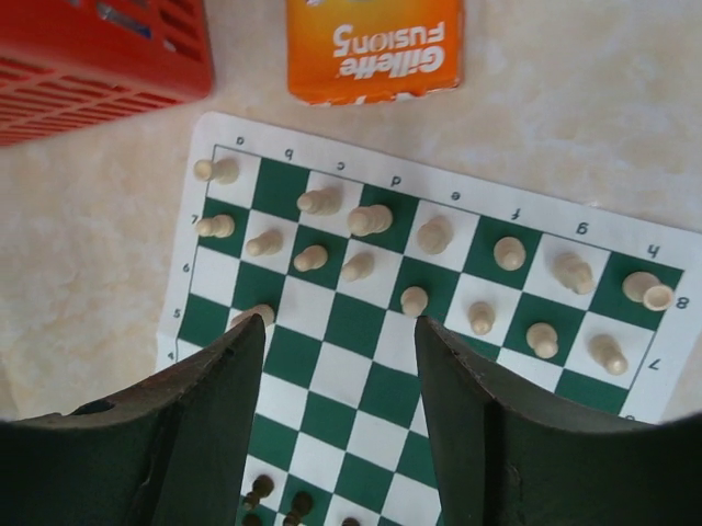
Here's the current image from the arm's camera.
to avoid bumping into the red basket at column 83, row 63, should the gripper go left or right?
right
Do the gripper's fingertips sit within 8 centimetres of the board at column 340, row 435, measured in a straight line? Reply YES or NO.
NO
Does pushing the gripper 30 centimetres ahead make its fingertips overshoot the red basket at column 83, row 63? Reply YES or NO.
YES
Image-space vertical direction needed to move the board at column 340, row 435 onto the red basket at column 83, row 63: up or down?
up
